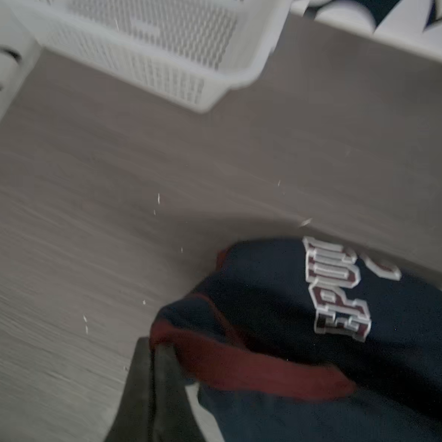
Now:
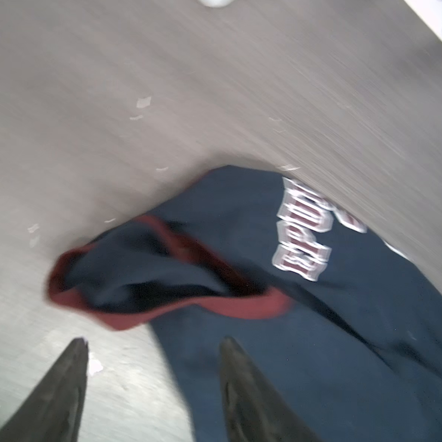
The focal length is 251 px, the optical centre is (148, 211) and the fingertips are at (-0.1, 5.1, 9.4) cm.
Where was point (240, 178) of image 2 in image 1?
[257, 252]
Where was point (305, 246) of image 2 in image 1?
[341, 306]
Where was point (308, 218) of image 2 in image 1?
[336, 276]
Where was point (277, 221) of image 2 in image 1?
[307, 287]
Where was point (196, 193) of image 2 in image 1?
[221, 274]
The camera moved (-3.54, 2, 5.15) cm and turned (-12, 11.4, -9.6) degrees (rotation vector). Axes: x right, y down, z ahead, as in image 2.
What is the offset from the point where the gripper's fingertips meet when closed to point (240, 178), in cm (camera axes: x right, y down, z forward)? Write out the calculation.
Same point in image 1: (257, 252)
Lens distortion: small
Without the rotation = (257, 252) rotated by (12, -11.4, 9.6) degrees = (197, 211)
Shift in x = 197 - 240 = -43 px
Pixels from centre = 197 - 148 = 49 px
Depth = (focal length * move right - pixels from centre * move ahead) / shift = (251 * (-3.54) - 49 * 5.15) / (-43) = (-888.54 - 252.35) / (-43) = -1140.89 / (-43) = 26.5 cm
Right of the camera ~ 9.6 cm
Down from the camera ~ -3.2 cm
From the fingertips = (right, down, depth) - fingertips = (9.6, -3.2, 26.5) - (-0.1, 5.1, 9.4) = (9.7, -8.3, 17.1) cm
Would the fingertips close on that exact spot? no
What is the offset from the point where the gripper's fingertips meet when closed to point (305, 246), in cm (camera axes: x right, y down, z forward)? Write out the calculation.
Same point in image 1: (341, 306)
Lens distortion: small
Without the rotation = (341, 306) rotated by (12, -11.4, 9.6) degrees = (252, 264)
Shift in x = 252 - 305 = -53 px
Pixels from centre = 252 - 148 = 104 px
Depth = (focal length * move right - pixels from centre * move ahead) / shift = (251 * (-3.54) - 104 * 5.15) / (-53) = (-888.54 - 535.6) / (-53) = -1424.14 / (-53) = 26.9 cm
Right of the camera ~ 16.7 cm
Down from the camera ~ 3.4 cm
From the fingertips = (right, down, depth) - fingertips = (16.7, 3.4, 26.9) - (-0.1, 5.1, 9.4) = (16.8, -1.7, 17.5) cm
Would the fingertips close on that exact spot? no
